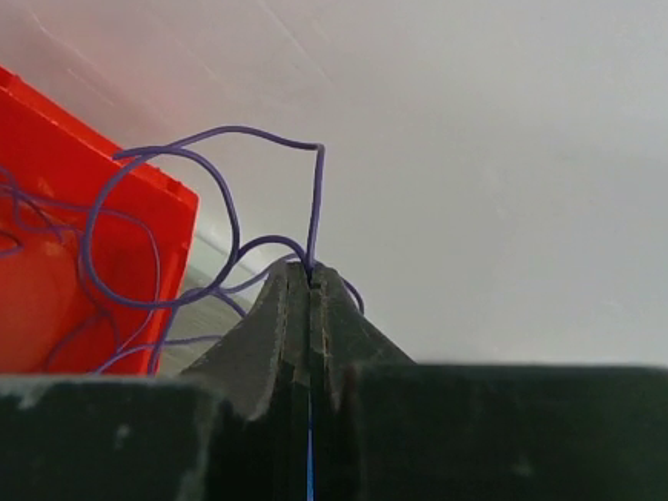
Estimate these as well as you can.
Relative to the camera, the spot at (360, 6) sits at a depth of 0.23m.
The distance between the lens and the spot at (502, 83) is 0.25m.
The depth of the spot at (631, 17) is 0.21m.
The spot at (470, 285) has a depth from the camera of 0.42m.
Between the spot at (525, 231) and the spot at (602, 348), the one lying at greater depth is the spot at (602, 348).
